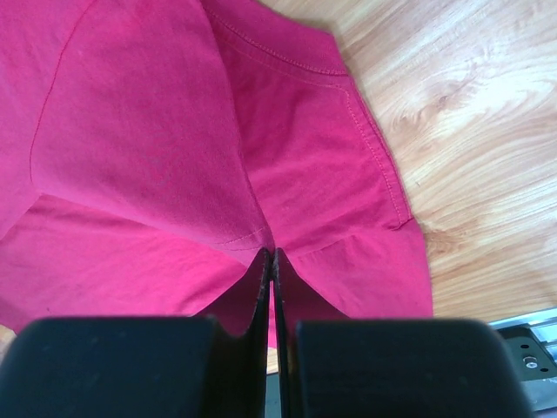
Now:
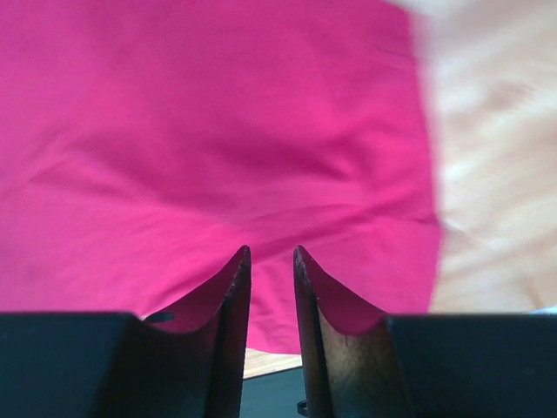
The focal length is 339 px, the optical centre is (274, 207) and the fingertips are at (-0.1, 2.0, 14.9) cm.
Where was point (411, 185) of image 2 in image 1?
[373, 194]
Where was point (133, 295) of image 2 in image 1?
[161, 304]
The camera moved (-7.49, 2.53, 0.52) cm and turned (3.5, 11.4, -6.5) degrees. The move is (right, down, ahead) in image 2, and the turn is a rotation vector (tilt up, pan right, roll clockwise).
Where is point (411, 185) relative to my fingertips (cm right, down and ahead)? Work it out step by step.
Match in image 1: (373, 194)
Lens distortion: small
With the camera's turn undone = (373, 194) rotated by (-3.5, -11.4, 6.5) degrees = (303, 222)
Parallax in x = 303 - 411 = -108 px
Pixels from centre = 303 - 274 = 29 px
Depth = (focal length · move right - pixels from centre · move ahead) / parallax = (339 · (-7.49) - 29 · 0.52) / (-108) = (-2539.11 - 15.08) / (-108) = -2554.19 / (-108) = 23.6 cm
Right of the camera = (x - centre x) · depth / focal length = (411 - 274) · 23.6 / 339 = 9.5 cm
Down from the camera = (y - centre y) · depth / focal length = (185 - 207) · 23.6 / 339 = -1.5 cm
Offset = (right, down, depth) - fingertips = (9.5, -1.5, 23.6) - (-0.1, 2.0, 14.9) = (9.6, -3.5, 8.7) cm
Is that point where the fingertips would close? no
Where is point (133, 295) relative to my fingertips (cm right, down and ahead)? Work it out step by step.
Match in image 1: (161, 304)
Lens distortion: small
With the camera's turn undone = (161, 304) rotated by (-3.5, -11.4, 6.5) degrees = (63, 318)
Parallax in x = 63 - 133 = -70 px
Pixels from centre = 63 - 274 = -211 px
Depth = (focal length · move right - pixels from centre · move ahead) / parallax = (339 · (-7.49) - (-211) · 0.52) / (-70) = (-2539.11 - (-109.72)) / (-70) = -2429.39 / (-70) = 34.7 cm
Right of the camera ≈ -14.6 cm
Down from the camera ≈ 9.1 cm
Offset = (right, down, depth) - fingertips = (-14.6, 9.1, 34.7) - (-0.1, 2.0, 14.9) = (-14.5, 7.1, 19.8) cm
Is that point where the fingertips would close? no
